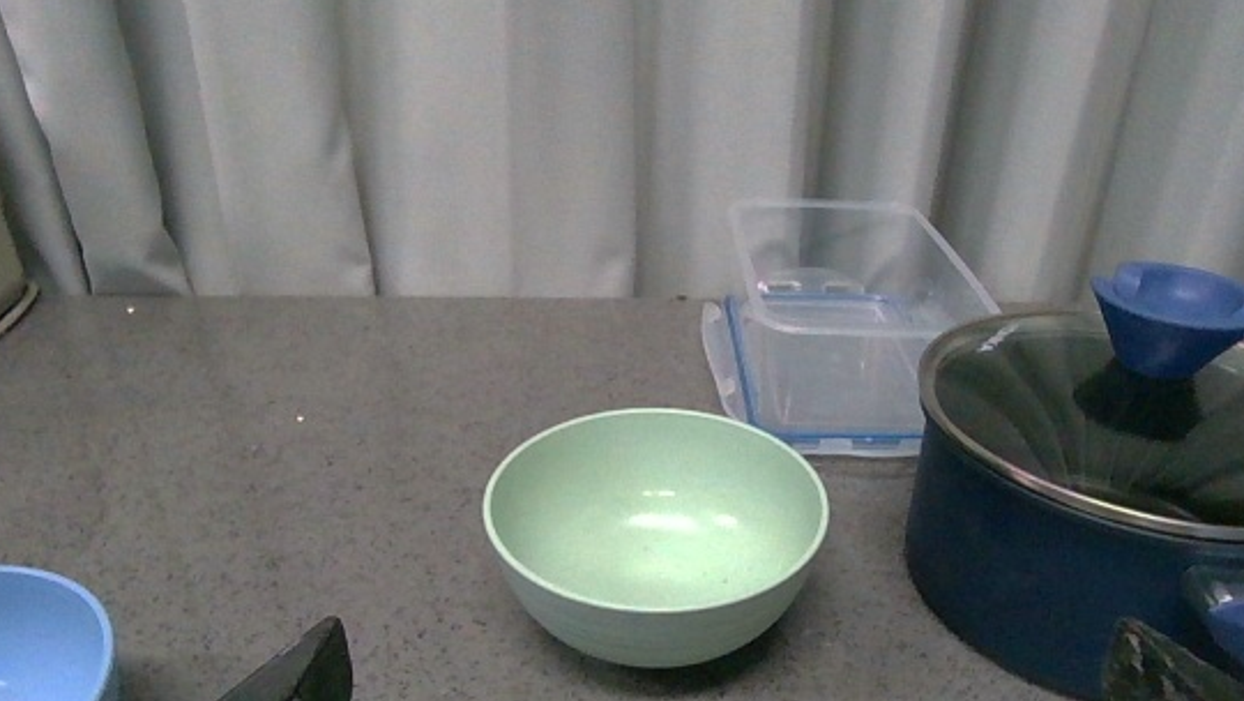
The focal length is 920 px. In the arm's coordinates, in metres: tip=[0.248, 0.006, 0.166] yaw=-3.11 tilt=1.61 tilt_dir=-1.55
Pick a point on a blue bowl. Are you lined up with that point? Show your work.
Blue bowl: at (5, 653)
Spot straight below the gripper: below the image
Offset right in the image ≈ -0.244 m
Offset up in the image ≈ 0.182 m
Image right, in the arm's axes = (cos(yaw), sin(yaw)) = (cos(-3.11), sin(-3.11)) = (-1.000, -0.032)
Image up, in the arm's axes = (-sin(yaw), cos(yaw)) = (0.032, -1.000)
Move = offset right * image right + offset up * image up = -0.244 * (-1.000, -0.032) + 0.182 * (0.032, -1.000) = (0.250, -0.174) m
Target = tip + move = (0.248, 0.006) + (0.250, -0.174) = (0.498, -0.168) m
Length of the move = sqrt(0.250^2 + (-0.174)^2) = 0.305 m
Lined up (within 0.02 m)? 0.305 >= 0.02, so no
